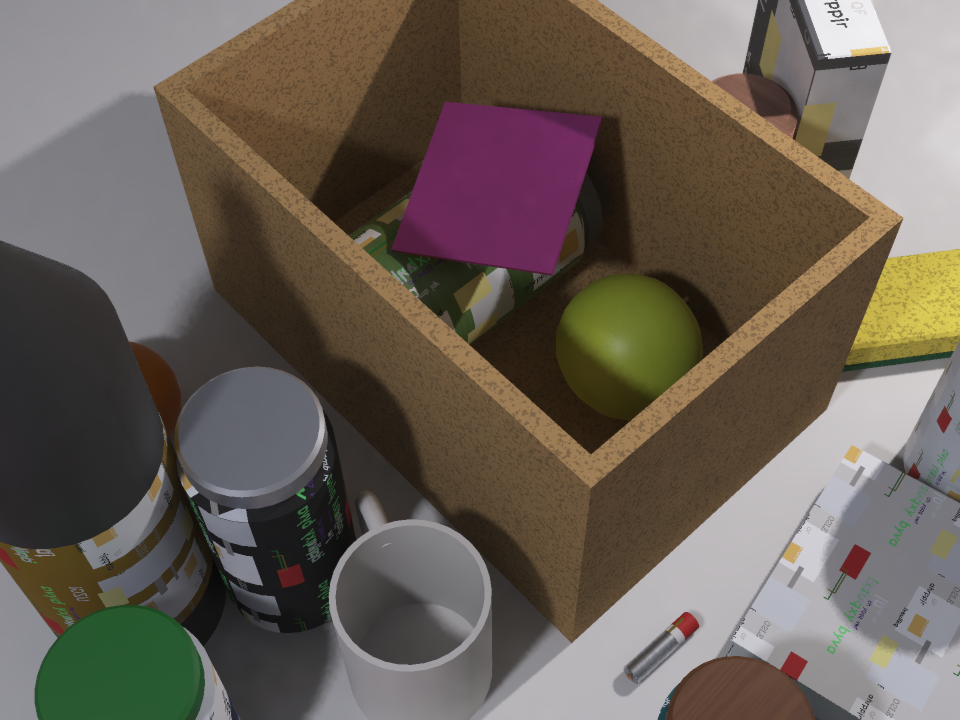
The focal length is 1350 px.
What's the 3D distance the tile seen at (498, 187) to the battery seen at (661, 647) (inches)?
9.7 in
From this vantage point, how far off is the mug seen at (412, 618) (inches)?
27.0 in
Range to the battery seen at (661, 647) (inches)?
26.3 in
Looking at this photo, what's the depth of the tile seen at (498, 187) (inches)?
27.3 in
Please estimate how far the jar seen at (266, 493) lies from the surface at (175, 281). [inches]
11.1 in
